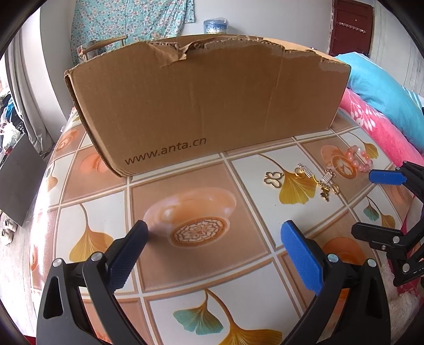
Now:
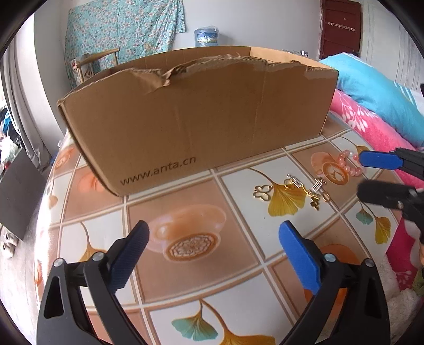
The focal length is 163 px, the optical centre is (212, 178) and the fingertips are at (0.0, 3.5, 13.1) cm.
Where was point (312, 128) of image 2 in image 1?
[322, 121]
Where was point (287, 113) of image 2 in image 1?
[300, 103]
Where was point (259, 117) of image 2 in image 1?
[272, 104]
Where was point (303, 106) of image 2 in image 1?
[316, 98]
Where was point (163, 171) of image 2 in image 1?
[171, 152]
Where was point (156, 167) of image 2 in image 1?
[164, 147]
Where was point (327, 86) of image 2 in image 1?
[339, 80]
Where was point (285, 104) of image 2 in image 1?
[299, 93]
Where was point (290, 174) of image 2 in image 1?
[300, 163]
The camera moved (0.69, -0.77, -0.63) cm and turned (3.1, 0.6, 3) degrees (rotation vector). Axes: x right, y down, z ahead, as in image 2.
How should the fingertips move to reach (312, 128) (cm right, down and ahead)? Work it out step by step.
In image 1: (322, 121)
Lens distortion: too large to triangulate
Depth ≈ 18.8 cm
Right of the camera ≈ 14.0 cm
Down from the camera ≈ -7.0 cm
From the fingertips = (right, down, depth) − fingertips = (14.0, -7.0, 18.8) − (0.0, 3.5, 13.1) = (14.0, -10.5, 5.7) cm
Between the fingers? no
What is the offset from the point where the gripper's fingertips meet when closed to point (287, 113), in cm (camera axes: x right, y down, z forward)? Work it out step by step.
In image 1: (300, 103)
Lens distortion: too large to triangulate
Depth ≈ 15.2 cm
Right of the camera ≈ 8.1 cm
Down from the camera ≈ -7.0 cm
From the fingertips = (right, down, depth) − fingertips = (8.1, -7.0, 15.2) − (0.0, 3.5, 13.1) = (8.1, -10.5, 2.1) cm
Between the fingers? no
